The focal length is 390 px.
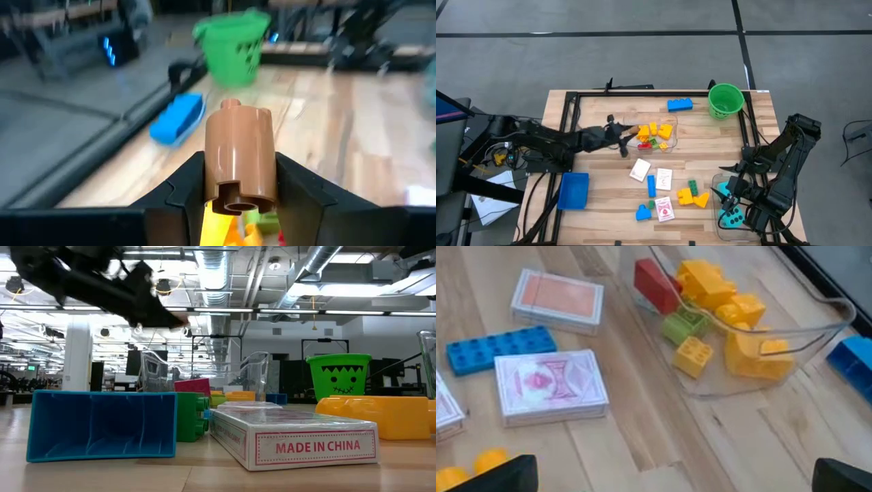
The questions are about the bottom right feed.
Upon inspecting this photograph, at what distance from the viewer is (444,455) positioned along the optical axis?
0.971 feet

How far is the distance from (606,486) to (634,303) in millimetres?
238

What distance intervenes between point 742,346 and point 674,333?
0.084 m

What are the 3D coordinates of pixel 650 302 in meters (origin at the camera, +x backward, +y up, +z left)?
(-0.447, 0.074, 0.005)

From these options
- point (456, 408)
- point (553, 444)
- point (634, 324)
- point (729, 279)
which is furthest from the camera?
point (729, 279)

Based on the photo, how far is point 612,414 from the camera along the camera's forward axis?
36.7 cm

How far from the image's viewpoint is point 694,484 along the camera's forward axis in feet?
1.118

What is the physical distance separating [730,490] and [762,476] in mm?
39

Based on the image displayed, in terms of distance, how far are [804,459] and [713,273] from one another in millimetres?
250

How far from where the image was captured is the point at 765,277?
1.999 feet

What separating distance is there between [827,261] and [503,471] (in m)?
3.026

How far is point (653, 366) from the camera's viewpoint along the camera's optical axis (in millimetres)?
422

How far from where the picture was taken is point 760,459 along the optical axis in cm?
37.9

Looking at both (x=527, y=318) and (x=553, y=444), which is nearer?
(x=553, y=444)

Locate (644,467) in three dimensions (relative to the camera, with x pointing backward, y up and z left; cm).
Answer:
(-33.8, -8.6, 0.9)

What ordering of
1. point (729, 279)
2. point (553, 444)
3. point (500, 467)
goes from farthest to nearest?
1. point (729, 279)
2. point (553, 444)
3. point (500, 467)

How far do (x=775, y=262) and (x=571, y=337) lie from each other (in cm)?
38.5

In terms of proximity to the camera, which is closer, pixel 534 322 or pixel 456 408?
pixel 456 408

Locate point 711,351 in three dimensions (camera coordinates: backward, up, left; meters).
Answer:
(-0.381, 0.016, -0.054)

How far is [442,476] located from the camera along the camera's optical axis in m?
0.260

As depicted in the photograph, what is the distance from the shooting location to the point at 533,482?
10.2 cm

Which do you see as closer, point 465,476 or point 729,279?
point 465,476

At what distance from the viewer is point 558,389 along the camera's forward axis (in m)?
0.346
